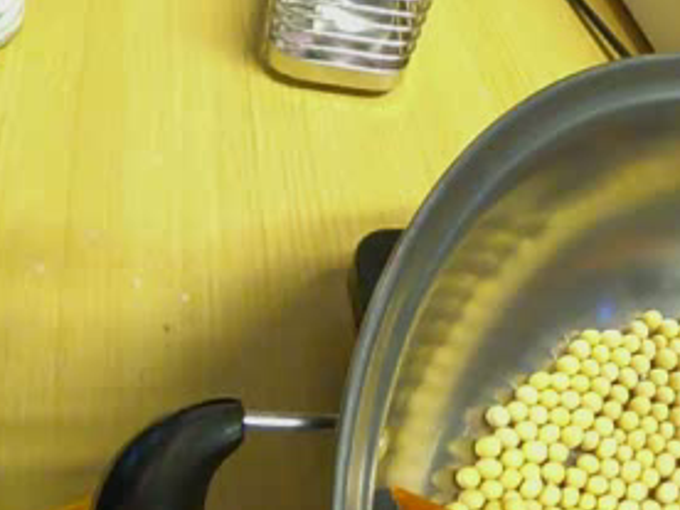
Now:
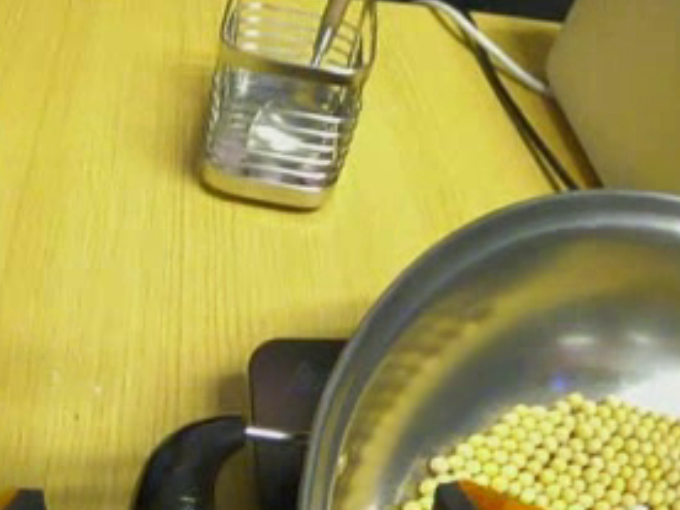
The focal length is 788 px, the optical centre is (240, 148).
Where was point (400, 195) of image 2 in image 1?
[471, 76]
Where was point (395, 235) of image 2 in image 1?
[470, 117]
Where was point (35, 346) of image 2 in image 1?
[114, 251]
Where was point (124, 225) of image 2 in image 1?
[193, 120]
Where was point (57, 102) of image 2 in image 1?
out of view
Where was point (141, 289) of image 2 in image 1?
[219, 186]
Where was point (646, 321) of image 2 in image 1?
out of view
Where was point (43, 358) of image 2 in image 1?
[124, 264]
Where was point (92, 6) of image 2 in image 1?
out of view
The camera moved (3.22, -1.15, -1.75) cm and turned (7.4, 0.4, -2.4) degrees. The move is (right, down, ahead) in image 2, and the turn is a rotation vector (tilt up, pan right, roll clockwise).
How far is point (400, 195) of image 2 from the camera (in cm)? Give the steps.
Match in image 1: (471, 76)
Lens distortion: too large to triangulate
Estimated depth ≈ 43.0 cm
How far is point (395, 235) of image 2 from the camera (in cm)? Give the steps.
Match in image 1: (470, 117)
Lens distortion: too large to triangulate
Estimated depth ≈ 40.6 cm
